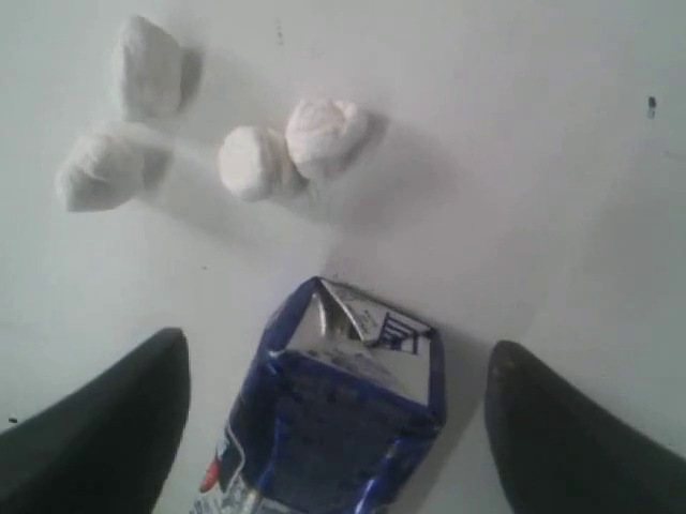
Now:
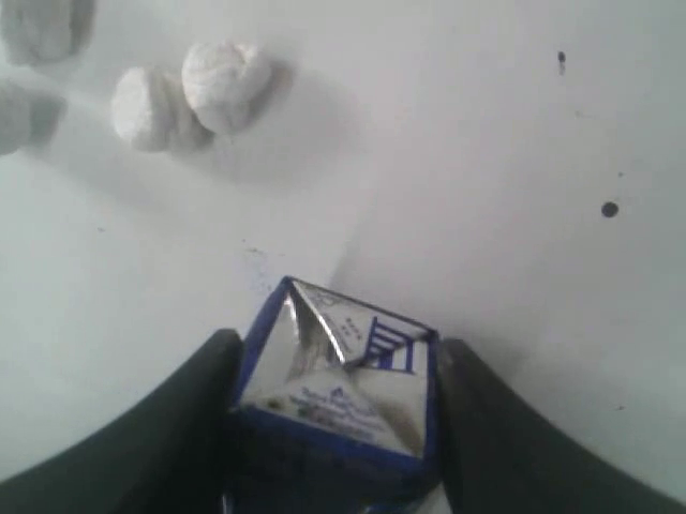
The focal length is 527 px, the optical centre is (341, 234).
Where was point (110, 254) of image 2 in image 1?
[213, 289]
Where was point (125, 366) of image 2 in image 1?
[226, 389]
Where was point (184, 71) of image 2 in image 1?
[289, 129]
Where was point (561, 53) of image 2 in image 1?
[651, 98]
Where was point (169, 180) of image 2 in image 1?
[268, 223]
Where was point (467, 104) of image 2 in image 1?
[556, 149]
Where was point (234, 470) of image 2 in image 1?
moved
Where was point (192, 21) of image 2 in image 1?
[292, 80]
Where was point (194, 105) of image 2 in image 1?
[297, 160]
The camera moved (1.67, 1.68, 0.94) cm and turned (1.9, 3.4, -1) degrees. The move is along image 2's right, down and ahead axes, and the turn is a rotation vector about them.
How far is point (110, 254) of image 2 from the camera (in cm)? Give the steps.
Match in image 1: (213, 289)
Lens distortion: small
With the camera's turn undone = (213, 289) rotated by (-1.9, -3.4, 1) degrees = (178, 305)
Disparity in x = 178 - 110 = 68 px
Pixels from centre = 178 - 341 = -163 px
Depth = (focal length * move right - pixels from centre * move ahead) / disparity = (527 * 1.67 - (-163) * 0.94) / 68 = (880.09 - (-153.22)) / 68 = 1033.31 / 68 = 15.2 cm
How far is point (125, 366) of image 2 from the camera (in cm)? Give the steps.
Match in image 1: (226, 389)
Lens distortion: small
With the camera's turn undone = (226, 389) rotated by (-1.9, -3.4, 1) degrees = (188, 408)
Disparity in x = 188 - 125 = 63 px
Pixels from centre = 188 - 341 = -153 px
Depth = (focal length * move right - pixels from centre * move ahead) / disparity = (527 * 1.67 - (-153) * 0.94) / 63 = (880.09 - (-143.82)) / 63 = 1023.91 / 63 = 16.3 cm
